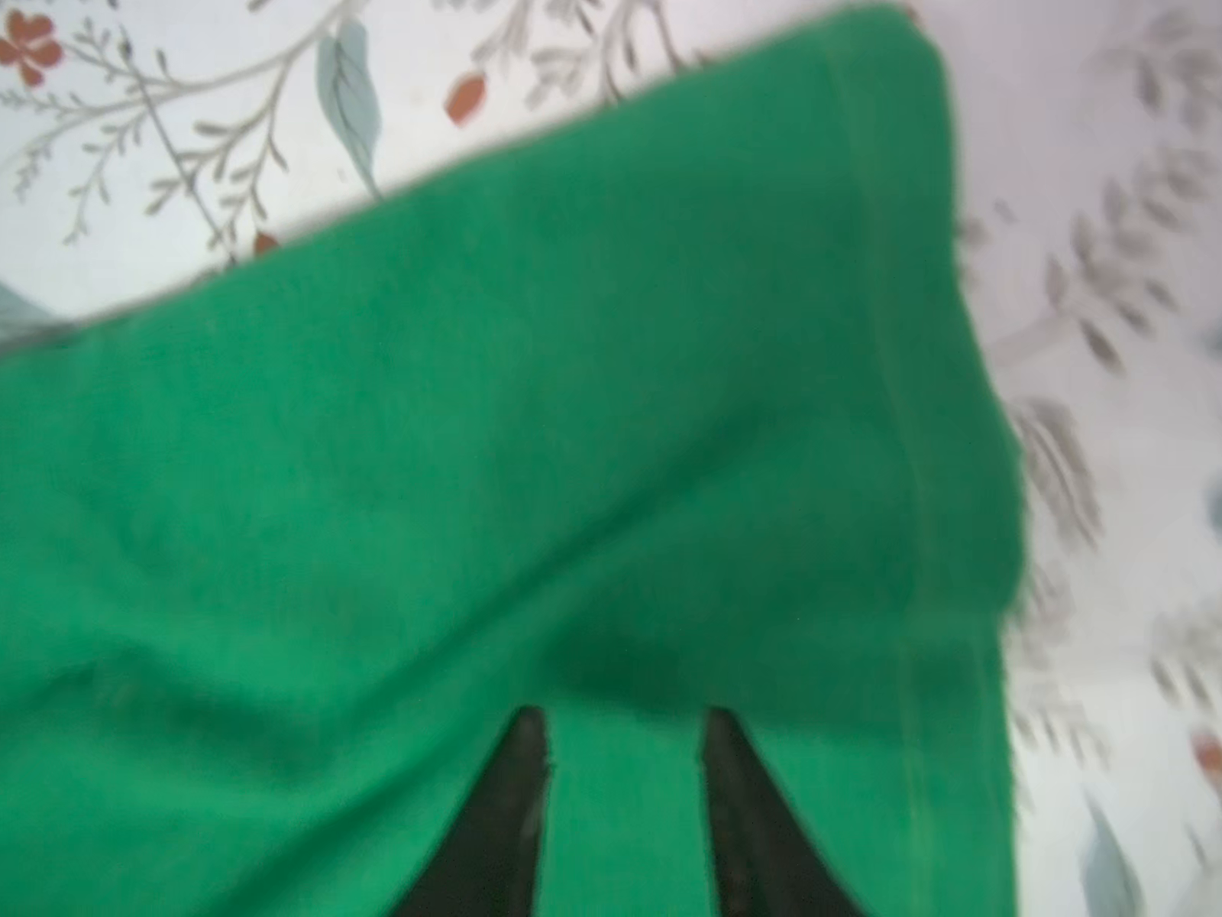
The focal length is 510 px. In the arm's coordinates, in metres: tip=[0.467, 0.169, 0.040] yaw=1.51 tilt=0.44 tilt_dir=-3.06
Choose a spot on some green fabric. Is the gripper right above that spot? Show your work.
Green fabric: at (577, 444)
Spot straight below the gripper: (624, 707)
Offset right in the image ≈ -0.009 m
Offset up in the image ≈ 0.051 m
Image right, in the arm's axes = (cos(yaw), sin(yaw)) = (cos(1.51), sin(1.51)) = (0.061, 0.998)
Image up, in the arm's axes = (-sin(yaw), cos(yaw)) = (-0.998, 0.061)
Move = offset right · image right + offset up · image up = -0.009 · (0.061, 0.998) + 0.051 · (-0.998, 0.061) = (-0.051, -0.006) m
Goal = tip + move = (0.467, 0.169) + (-0.051, -0.006) = (0.416, 0.163) m
Length of the move = √((-0.051)² + (-0.006)²) = 0.051 m
Lined up (within 0.02 m)? 0.051 ≥ 0.02, so no
